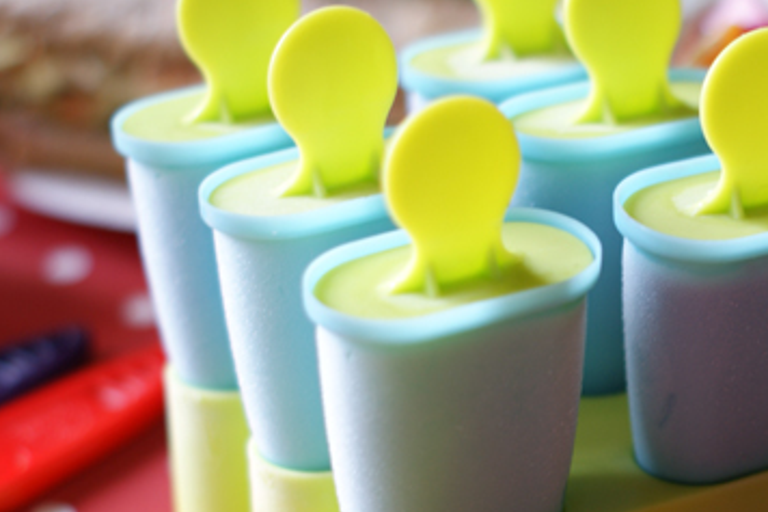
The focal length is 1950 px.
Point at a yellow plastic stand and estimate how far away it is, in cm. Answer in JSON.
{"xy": [208, 476], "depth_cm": 46.3}
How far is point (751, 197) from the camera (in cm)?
41.2
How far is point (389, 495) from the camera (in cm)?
39.0
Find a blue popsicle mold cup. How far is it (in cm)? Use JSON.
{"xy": [451, 413], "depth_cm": 38.4}
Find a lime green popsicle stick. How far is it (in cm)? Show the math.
Location: (451, 193)
Endpoints: (441, 292), (462, 96)
Size in the image = √((462 − 441)² + (292 − 96)²) = 197 px
True size ≈ 3.9 cm
Depth = focal length × true size ÷ size in the image = 1950 × 3.9 ÷ 197 = 38.6 cm
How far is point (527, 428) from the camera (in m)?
0.394
